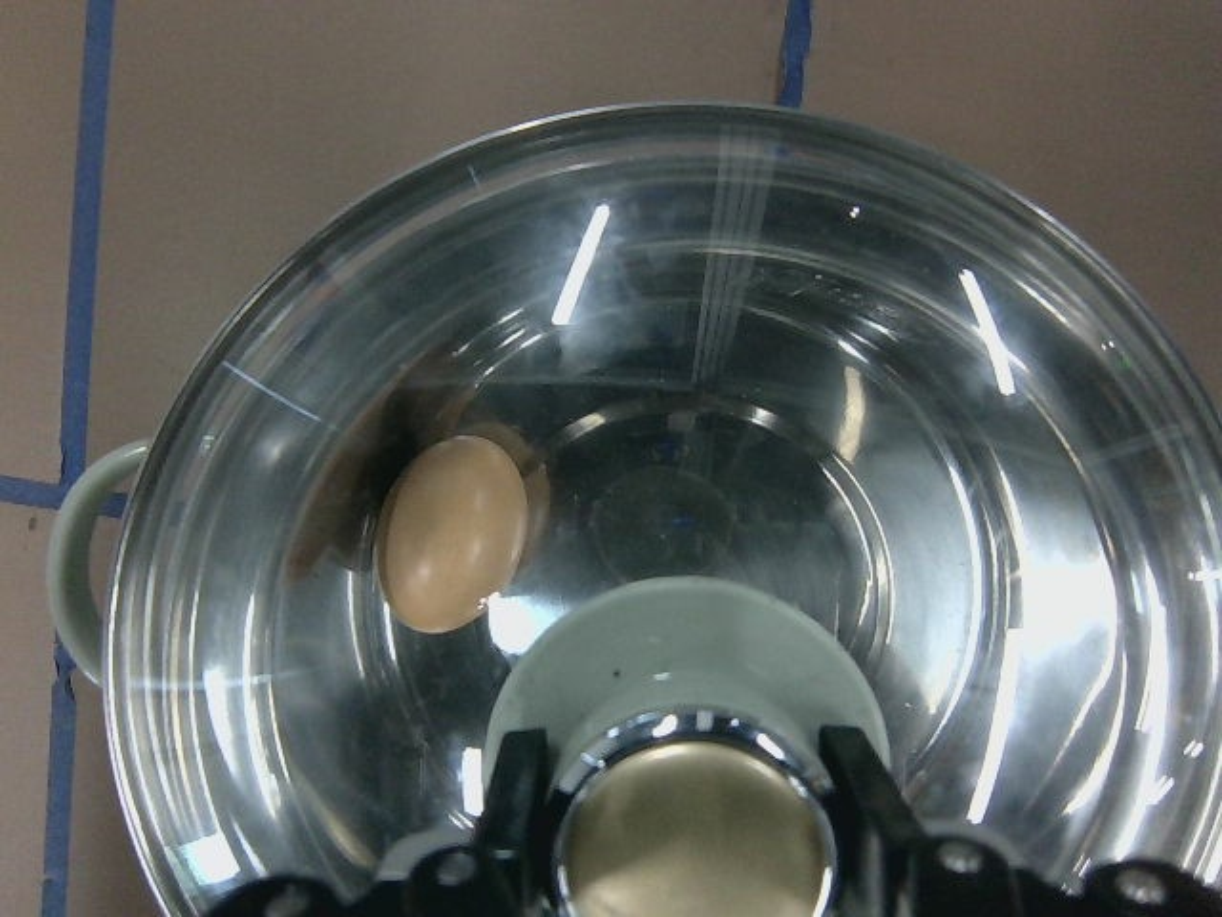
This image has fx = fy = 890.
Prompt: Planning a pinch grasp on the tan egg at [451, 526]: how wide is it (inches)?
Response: 1.6 inches

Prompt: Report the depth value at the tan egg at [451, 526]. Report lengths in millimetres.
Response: 254 millimetres

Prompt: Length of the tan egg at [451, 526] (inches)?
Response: 2.3 inches

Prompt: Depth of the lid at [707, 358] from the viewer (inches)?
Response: 10.4 inches

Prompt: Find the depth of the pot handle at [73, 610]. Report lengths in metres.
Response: 0.210 metres

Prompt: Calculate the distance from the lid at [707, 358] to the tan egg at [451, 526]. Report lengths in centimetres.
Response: 9.0 centimetres

